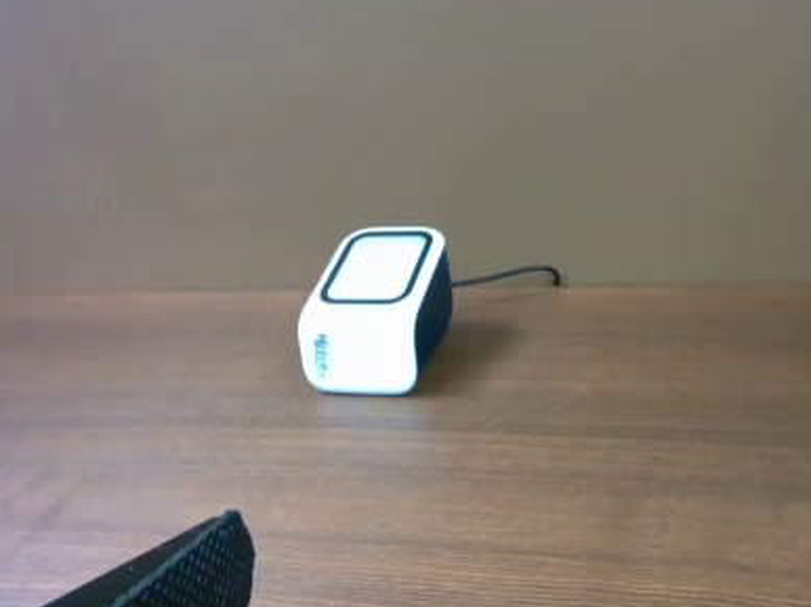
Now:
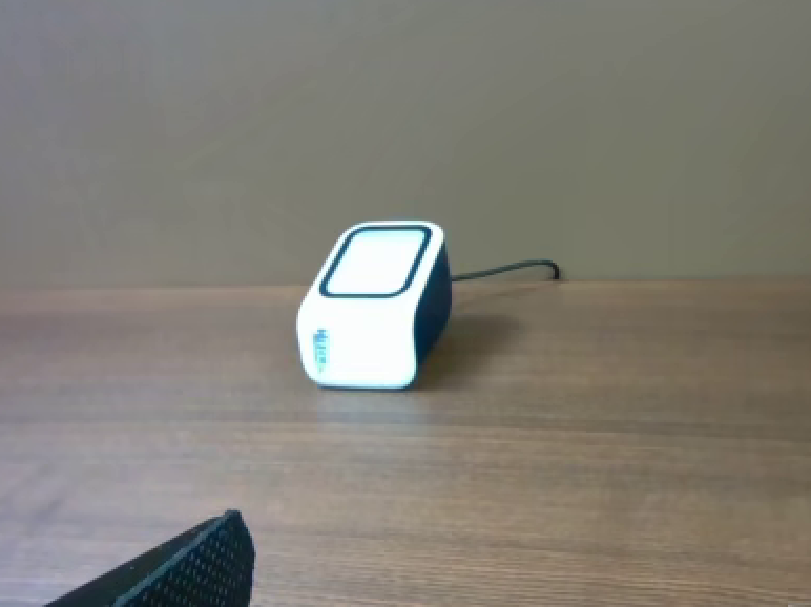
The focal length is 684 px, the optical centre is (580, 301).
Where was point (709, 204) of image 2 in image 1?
[708, 210]
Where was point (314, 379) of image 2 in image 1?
[315, 384]
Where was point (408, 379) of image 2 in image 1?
[409, 384]
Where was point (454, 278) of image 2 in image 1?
[455, 284]
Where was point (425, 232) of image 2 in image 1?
[426, 238]
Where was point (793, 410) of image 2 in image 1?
[793, 416]
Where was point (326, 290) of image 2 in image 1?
[327, 296]
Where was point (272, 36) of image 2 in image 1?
[273, 43]
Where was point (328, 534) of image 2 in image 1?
[329, 540]
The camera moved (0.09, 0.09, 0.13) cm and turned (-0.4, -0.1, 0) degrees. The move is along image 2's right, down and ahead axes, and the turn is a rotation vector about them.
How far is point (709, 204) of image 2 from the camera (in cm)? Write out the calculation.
Same point in image 1: (708, 210)
Lens distortion: small
Without the rotation = (708, 210) rotated by (0.4, 0.1, 0) degrees = (709, 205)
Disparity in y = 205 - 204 = 1 px, too small to triangulate
Depth by eye: about 60.0 cm
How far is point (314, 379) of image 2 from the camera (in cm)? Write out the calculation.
Same point in image 1: (315, 384)
Lens distortion: small
Without the rotation = (315, 384) rotated by (0.4, 0.1, 0) degrees = (317, 379)
Disparity in x = 317 - 314 = 3 px, too small to triangulate
Depth by eye: about 49.3 cm
